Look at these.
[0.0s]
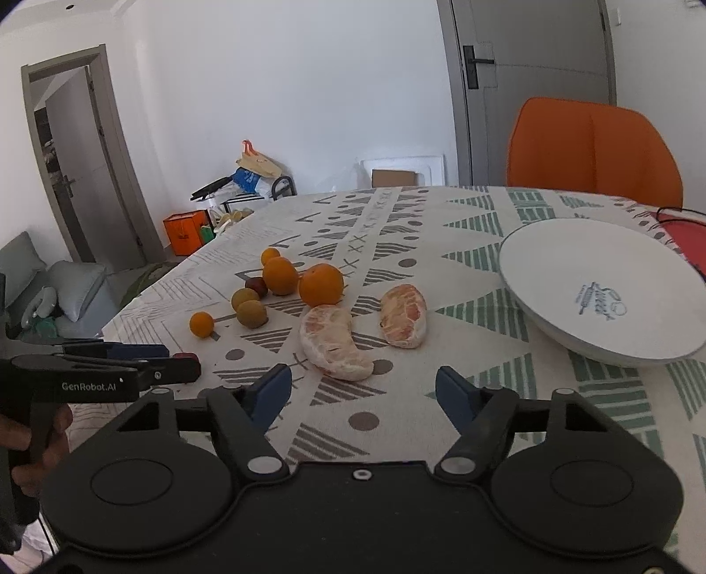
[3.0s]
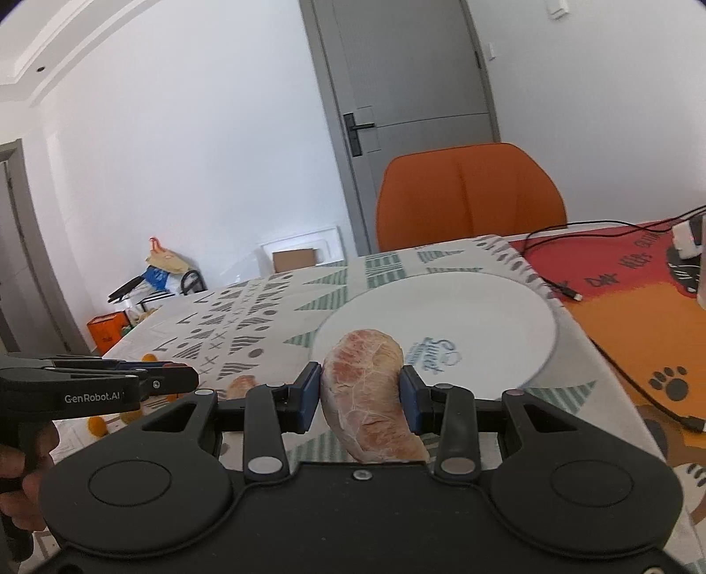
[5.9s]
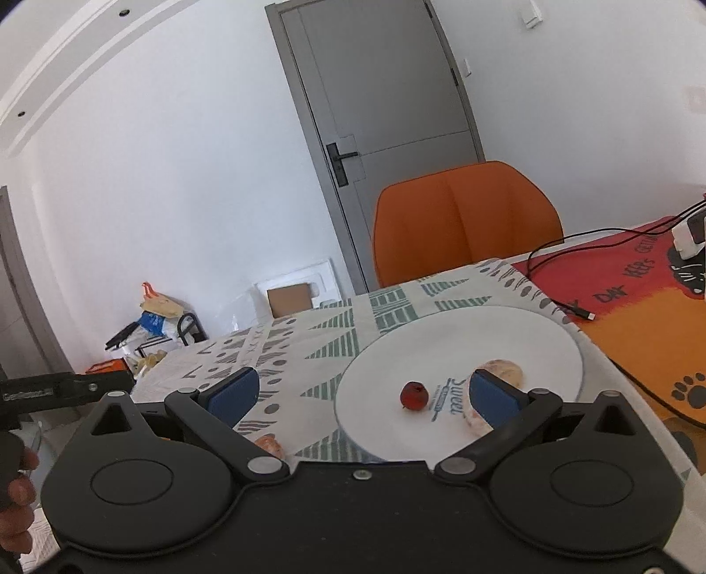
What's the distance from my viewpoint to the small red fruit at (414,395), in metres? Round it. It's about 0.27 metres away.
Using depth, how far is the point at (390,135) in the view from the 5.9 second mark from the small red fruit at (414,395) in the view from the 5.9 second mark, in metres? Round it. Roughly 1.59 metres in a straight line.
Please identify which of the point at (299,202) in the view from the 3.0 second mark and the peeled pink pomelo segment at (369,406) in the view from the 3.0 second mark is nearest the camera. The closer one is the peeled pink pomelo segment at (369,406) in the view from the 3.0 second mark.
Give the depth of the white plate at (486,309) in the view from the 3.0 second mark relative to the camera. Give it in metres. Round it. Somewhere near 0.31 metres.
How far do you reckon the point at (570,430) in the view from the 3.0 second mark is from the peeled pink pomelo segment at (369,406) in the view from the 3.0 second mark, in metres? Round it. About 0.07 metres apart.
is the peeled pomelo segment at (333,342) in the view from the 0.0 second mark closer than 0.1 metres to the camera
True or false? False.
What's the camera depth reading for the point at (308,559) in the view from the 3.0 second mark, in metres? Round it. About 0.03 metres from the camera.
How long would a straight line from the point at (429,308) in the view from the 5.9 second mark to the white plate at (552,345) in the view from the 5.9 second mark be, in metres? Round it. Straight line: 0.21 metres.
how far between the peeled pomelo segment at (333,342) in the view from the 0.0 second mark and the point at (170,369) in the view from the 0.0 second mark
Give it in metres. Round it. Looks like 0.13 metres.
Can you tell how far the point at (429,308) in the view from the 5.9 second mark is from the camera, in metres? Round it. The depth is 0.45 metres.
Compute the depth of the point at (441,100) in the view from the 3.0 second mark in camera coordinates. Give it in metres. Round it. I'd estimate 1.48 metres.
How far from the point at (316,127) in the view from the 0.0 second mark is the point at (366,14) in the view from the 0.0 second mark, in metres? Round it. About 0.73 metres.
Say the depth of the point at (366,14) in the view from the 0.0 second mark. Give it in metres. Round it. Estimated at 1.26 metres.
